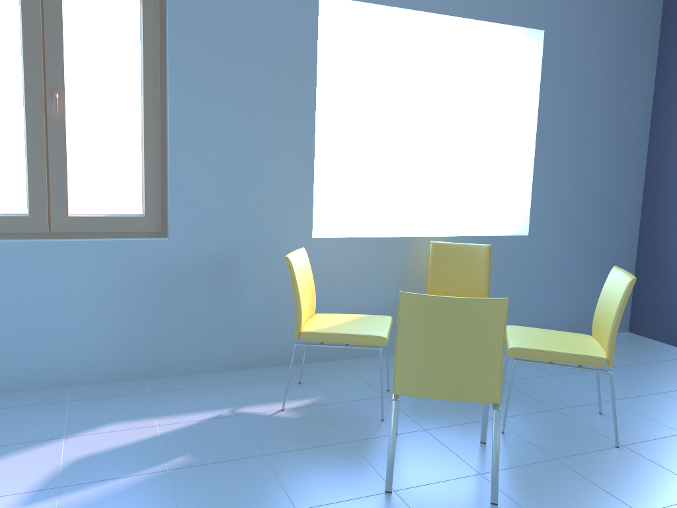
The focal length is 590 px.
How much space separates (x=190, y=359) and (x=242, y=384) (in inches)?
12.6

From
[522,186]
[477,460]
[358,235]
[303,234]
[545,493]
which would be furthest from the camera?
[522,186]

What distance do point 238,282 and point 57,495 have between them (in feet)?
4.57

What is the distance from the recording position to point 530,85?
3.72 m

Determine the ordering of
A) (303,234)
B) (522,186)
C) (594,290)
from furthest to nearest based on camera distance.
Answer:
(594,290) → (522,186) → (303,234)

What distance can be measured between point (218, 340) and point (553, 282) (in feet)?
7.33

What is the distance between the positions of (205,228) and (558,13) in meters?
2.53

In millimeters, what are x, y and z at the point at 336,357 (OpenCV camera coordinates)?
(-13, 594, 3368)

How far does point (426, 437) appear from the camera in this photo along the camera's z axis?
95.4 inches

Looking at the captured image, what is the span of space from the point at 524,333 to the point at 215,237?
62.1 inches

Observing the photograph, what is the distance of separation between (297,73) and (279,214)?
2.42ft

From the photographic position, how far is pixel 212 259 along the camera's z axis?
119 inches

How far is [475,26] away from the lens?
140 inches

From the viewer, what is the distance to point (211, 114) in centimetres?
291

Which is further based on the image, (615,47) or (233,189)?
(615,47)

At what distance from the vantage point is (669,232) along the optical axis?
3.92m

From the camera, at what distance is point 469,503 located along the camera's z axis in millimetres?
1949

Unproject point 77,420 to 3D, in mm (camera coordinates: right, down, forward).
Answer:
(-1100, 702, 2474)

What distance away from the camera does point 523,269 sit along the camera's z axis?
3.80 meters

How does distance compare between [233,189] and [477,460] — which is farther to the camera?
[233,189]

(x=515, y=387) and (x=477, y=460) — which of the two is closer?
(x=477, y=460)

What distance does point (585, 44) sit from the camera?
12.3 feet

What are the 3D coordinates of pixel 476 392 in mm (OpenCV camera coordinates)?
(455, 457, 1936)
